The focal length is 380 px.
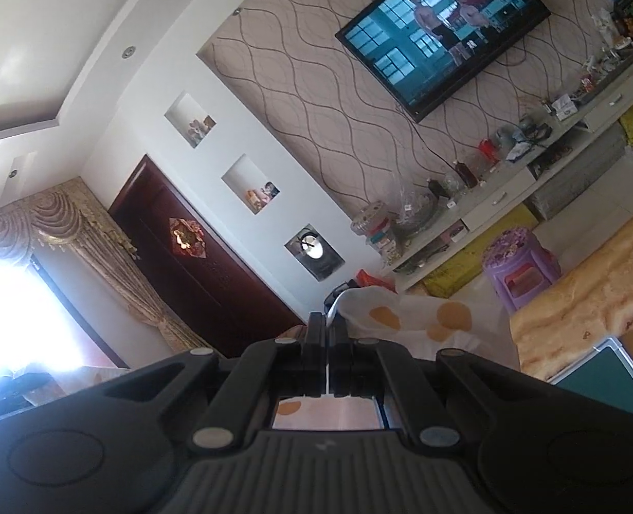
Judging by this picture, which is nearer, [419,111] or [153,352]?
[419,111]

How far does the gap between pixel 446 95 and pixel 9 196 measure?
297.6 centimetres

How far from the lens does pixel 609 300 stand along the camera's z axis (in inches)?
24.15

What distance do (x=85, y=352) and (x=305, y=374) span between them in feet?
9.114

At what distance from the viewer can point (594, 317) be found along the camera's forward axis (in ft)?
2.034

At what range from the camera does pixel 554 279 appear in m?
1.359

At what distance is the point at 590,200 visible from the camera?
1.648 metres

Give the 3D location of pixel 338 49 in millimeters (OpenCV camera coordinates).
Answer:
(122, -1228, 2049)

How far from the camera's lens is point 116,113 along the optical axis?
248.7cm

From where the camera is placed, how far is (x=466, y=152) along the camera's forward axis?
2110 millimetres

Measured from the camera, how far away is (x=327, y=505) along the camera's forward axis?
0.045m

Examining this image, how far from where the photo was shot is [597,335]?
580 mm

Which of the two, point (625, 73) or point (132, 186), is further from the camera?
point (132, 186)

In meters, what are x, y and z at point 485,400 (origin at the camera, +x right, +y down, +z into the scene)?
(0.032, 0.028, 0.066)

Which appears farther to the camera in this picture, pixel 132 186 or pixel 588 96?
pixel 132 186

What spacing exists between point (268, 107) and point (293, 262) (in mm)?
1051

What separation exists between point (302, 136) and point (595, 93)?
5.839 feet

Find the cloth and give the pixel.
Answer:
(428, 325)
